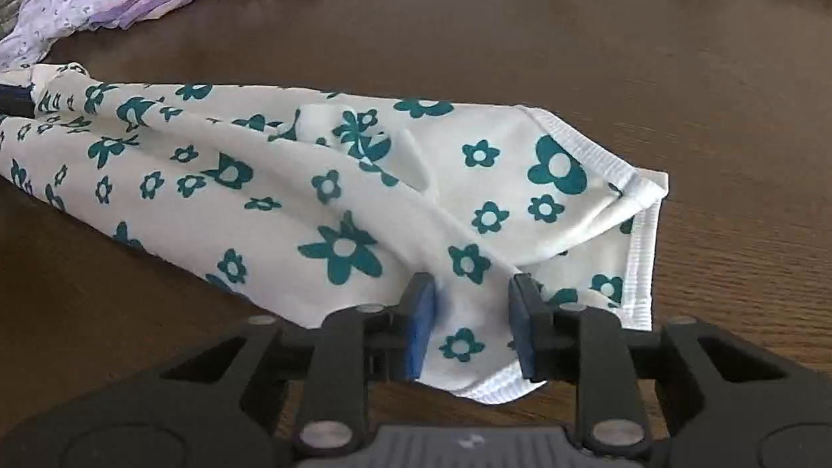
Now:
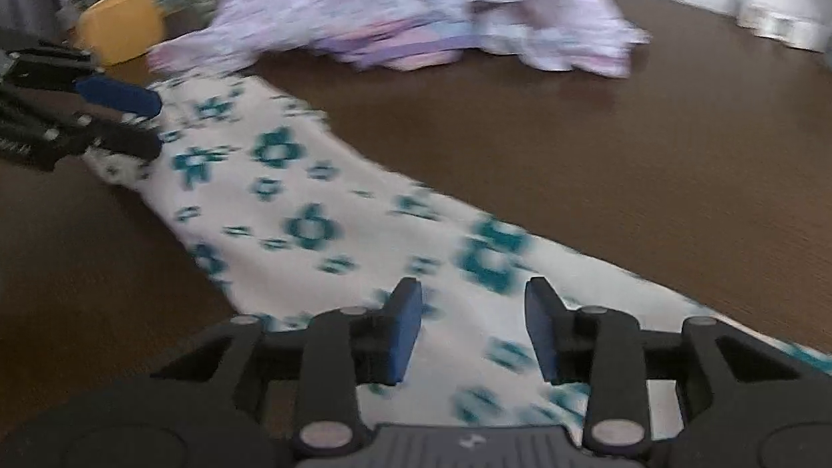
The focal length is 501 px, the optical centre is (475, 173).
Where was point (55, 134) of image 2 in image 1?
out of view
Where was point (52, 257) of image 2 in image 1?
out of view
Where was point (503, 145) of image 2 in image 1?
[221, 44]
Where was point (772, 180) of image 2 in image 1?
[445, 7]
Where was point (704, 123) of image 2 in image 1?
out of view
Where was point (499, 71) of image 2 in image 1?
out of view
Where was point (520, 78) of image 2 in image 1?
out of view
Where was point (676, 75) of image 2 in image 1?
out of view
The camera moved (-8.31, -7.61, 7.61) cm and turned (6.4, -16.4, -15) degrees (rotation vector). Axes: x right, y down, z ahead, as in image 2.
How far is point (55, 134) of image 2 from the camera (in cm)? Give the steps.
In image 1: out of view, so can't triangulate
Depth ≈ 18.9 cm
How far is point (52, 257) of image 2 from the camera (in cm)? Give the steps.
In image 1: out of view, so can't triangulate
Depth ≈ 23.7 cm
